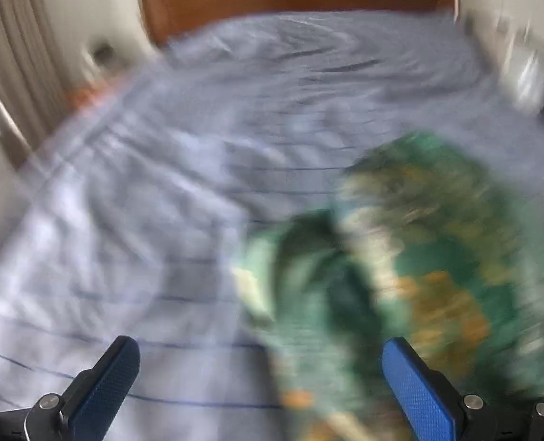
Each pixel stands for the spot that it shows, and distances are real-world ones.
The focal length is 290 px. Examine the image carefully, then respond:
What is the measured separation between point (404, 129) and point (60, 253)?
0.620m

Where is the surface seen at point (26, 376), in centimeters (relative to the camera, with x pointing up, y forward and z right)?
(-16.8, 20.9, -28.2)

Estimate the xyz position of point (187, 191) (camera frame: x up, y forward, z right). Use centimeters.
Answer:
(4.3, 40.9, -12.0)

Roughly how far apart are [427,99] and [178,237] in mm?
691

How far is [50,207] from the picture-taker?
0.429 m

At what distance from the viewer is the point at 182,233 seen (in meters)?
0.349

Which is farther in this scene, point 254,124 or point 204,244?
point 254,124

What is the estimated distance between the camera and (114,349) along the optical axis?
0.282ft

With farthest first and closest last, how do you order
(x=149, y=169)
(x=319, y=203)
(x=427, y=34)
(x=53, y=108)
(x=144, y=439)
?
(x=53, y=108) > (x=427, y=34) > (x=149, y=169) > (x=319, y=203) > (x=144, y=439)

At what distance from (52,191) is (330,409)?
63.9cm

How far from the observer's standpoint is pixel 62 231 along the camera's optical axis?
371mm

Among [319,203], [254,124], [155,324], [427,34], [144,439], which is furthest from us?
[427,34]

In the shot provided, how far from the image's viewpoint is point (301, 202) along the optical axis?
0.370 meters

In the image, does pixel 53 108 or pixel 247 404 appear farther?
pixel 53 108

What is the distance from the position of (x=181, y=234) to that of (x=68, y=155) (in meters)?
0.517

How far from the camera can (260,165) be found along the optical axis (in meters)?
0.433

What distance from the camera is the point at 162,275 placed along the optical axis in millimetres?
304

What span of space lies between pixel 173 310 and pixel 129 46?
1945mm

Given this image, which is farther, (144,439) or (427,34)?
(427,34)

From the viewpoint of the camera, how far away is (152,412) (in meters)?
0.194

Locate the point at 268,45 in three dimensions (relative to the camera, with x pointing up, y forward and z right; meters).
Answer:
(0.709, 1.031, -0.006)

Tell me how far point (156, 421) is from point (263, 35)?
4.436 feet

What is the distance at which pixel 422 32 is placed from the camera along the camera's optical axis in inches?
46.12
